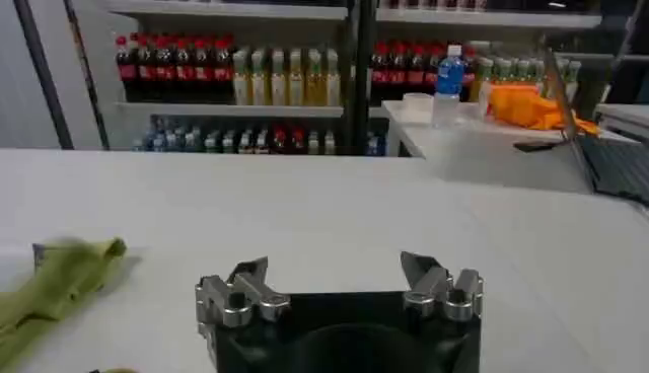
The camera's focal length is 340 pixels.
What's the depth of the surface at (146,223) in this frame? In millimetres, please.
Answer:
437mm.
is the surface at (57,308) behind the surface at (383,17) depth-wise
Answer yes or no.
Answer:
No.
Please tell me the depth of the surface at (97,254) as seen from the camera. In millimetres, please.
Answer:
331mm.
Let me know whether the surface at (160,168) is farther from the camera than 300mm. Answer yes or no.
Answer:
Yes.
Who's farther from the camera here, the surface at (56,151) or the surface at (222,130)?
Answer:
The surface at (222,130).
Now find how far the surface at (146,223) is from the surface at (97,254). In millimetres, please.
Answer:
109mm.
